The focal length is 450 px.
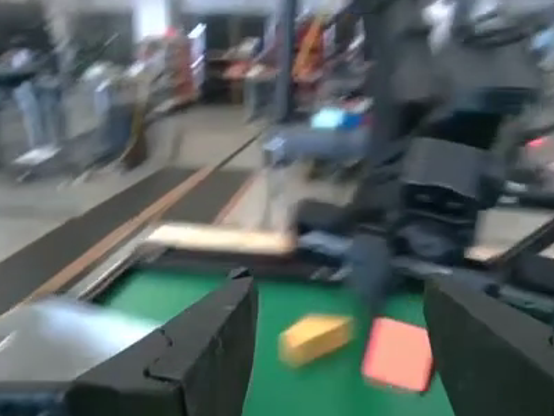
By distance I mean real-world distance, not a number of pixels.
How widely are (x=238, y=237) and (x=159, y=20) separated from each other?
15.551 feet

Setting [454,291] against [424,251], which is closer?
[454,291]

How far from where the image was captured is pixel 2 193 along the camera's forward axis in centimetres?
368.3

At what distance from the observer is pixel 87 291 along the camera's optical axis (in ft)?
2.03

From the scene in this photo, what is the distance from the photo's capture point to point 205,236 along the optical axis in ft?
2.59

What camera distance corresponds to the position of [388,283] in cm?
28.9

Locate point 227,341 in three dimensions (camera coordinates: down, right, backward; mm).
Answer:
(23, -8, -78)

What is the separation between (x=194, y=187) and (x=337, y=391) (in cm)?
346.8

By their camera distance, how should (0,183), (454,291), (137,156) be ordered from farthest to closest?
1. (137,156)
2. (0,183)
3. (454,291)

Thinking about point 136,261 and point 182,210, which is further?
point 182,210

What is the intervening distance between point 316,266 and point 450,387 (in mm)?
589

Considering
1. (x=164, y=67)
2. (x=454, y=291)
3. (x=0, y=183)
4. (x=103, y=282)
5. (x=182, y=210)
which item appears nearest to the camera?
(x=454, y=291)

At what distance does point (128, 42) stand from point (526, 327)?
5346mm

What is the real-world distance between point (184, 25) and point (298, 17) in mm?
4478

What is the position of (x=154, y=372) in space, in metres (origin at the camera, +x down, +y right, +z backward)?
(0.022, -0.016, -0.061)

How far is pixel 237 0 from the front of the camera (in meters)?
5.03

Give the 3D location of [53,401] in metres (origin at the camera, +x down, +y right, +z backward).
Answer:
(0.015, -0.017, -0.035)

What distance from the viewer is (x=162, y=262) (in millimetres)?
700

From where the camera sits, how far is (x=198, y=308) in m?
0.08

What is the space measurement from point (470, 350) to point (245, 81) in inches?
218.17

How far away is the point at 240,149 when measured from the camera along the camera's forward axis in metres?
4.88

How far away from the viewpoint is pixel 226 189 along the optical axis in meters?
3.77

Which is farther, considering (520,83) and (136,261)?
(136,261)
